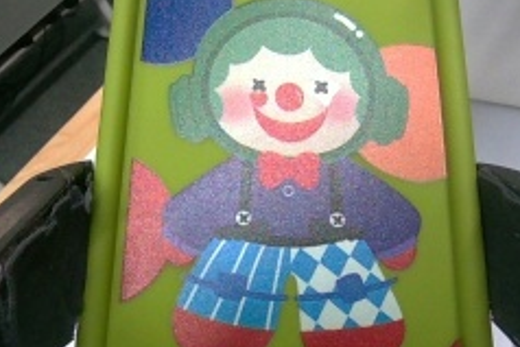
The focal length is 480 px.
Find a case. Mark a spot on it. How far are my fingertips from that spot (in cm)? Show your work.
Where the fingertips would meet: at (276, 206), depth ≈ 11.4 cm
Case: at (285, 319), depth ≈ 8.1 cm
Forward = object depth - fingertip depth = 8.1 - 11.4 = -3.3 cm
Right of the fingertips ≈ -0.1 cm
Down from the fingertips ≈ 1.7 cm
Distance = sqrt(forward^2 + right^2 + down^2) = sqrt((-3.3)^2 + (-0.1)^2 + 1.7^2) = 3.7 cm
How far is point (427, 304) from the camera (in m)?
0.081
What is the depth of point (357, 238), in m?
0.084
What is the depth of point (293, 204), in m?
0.085
